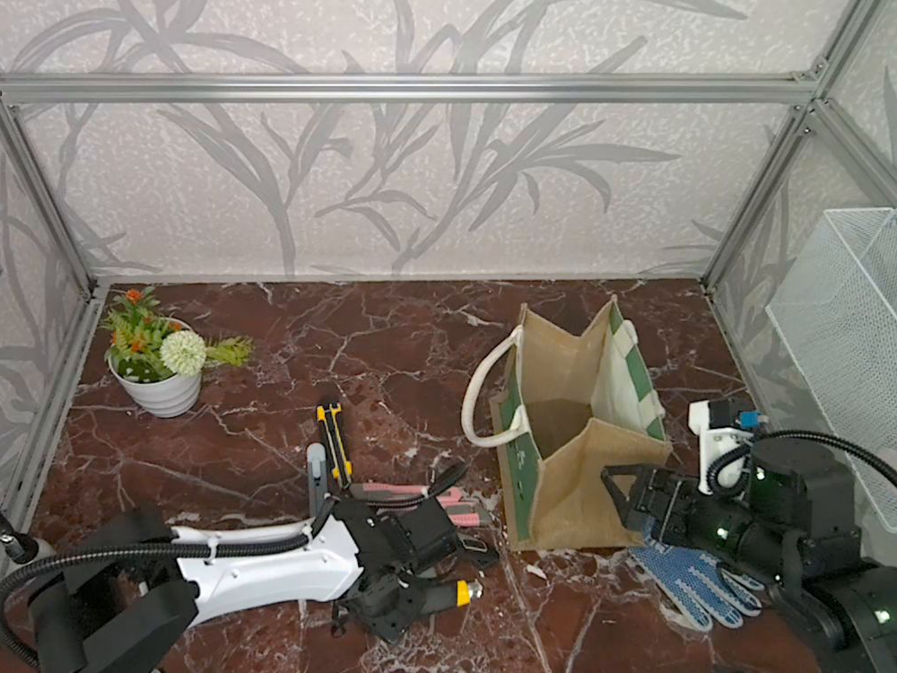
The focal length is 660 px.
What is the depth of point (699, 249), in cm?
122.5
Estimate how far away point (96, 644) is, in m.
0.44
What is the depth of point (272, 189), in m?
1.12
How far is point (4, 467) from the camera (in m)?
1.02
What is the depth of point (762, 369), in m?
1.14
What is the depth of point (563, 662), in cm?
81.6
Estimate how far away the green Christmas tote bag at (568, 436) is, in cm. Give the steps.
Endpoints: (560, 324), (577, 547)
Real size ~ 30.1 cm
Size in pixels = sqrt((577 - 560)**2 + (547 - 324)**2) = 224 px
Depth = focal length * real size / size in pixels = 660 * 30.1 / 224 = 88.7 cm
